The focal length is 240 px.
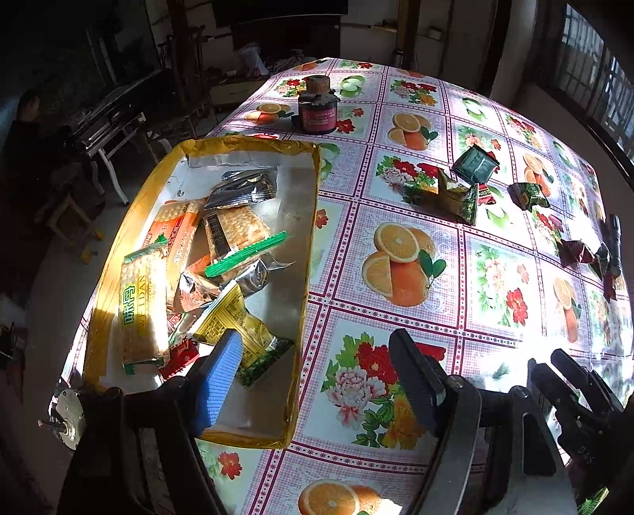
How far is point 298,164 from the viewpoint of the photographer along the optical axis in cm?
28.0

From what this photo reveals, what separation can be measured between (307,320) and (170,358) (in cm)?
11.9

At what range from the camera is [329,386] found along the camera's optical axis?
17.1 cm

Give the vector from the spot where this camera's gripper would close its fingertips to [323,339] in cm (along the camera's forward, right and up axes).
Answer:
(5.9, 0.6, -2.3)

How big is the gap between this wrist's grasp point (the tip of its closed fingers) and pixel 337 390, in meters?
0.07

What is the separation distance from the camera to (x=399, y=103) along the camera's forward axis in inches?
13.66

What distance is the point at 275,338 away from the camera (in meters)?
0.17

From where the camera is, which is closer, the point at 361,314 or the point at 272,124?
the point at 361,314

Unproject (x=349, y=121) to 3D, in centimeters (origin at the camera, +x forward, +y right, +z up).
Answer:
(35.1, 5.5, 24.3)

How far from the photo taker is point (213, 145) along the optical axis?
10.33 inches

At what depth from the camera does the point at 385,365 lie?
17.7 centimetres

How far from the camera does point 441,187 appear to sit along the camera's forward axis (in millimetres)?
237

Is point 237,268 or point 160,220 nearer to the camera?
point 237,268

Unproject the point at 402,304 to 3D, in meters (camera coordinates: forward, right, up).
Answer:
(0.202, 0.076, -0.033)

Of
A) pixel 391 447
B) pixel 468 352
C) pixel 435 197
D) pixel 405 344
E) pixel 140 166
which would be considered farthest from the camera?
pixel 140 166

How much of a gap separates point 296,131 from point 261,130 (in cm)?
5.9

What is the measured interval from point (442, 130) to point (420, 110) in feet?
0.18

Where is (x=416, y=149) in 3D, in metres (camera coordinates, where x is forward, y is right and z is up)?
(0.314, 0.151, 0.178)

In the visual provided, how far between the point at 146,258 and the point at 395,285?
8.64 inches

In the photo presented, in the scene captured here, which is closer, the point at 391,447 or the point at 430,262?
the point at 391,447

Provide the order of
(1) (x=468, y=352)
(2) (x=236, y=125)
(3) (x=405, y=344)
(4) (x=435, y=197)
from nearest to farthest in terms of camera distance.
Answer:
(3) (x=405, y=344) → (1) (x=468, y=352) → (4) (x=435, y=197) → (2) (x=236, y=125)

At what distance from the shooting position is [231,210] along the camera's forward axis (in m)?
0.22

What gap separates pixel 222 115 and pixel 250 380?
2.40 meters

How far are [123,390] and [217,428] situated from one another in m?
0.10

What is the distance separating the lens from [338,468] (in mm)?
137

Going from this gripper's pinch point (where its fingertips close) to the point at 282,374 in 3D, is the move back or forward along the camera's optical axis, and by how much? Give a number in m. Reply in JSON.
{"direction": "forward", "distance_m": 0.044}

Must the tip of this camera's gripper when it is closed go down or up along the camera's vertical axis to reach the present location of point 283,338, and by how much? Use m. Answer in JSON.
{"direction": "down", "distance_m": 0.022}
